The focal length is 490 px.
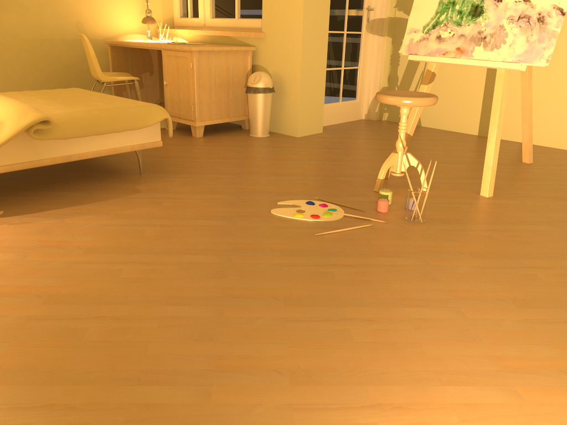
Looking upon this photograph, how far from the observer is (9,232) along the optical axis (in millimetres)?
2155

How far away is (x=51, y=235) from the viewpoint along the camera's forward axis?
214cm

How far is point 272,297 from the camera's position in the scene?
170 centimetres

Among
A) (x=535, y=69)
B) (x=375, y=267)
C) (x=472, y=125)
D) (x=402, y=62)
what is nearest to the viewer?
(x=375, y=267)

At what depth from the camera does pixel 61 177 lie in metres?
2.93

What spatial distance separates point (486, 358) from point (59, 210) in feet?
6.60

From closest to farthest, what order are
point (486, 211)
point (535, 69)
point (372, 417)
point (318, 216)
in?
point (372, 417) → point (318, 216) → point (486, 211) → point (535, 69)

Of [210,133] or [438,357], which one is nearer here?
[438,357]

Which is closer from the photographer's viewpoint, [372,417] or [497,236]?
[372,417]

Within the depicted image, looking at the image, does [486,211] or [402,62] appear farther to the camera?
[402,62]

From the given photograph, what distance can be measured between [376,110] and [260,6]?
1614 mm

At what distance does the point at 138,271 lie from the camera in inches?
72.7

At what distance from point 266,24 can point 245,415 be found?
366 cm

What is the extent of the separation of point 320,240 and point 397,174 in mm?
966

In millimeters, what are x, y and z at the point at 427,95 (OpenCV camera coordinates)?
(821, -669, 2805)

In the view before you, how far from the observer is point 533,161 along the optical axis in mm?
3691

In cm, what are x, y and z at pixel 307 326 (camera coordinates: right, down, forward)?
(7, 36, 154)

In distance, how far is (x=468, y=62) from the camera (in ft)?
9.36

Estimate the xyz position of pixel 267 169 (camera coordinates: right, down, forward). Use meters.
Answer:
(-0.11, -0.28, 3.24)

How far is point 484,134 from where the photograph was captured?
4.54 metres

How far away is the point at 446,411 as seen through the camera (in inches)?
47.6

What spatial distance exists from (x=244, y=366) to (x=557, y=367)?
0.88m

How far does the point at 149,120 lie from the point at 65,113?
1.51 ft
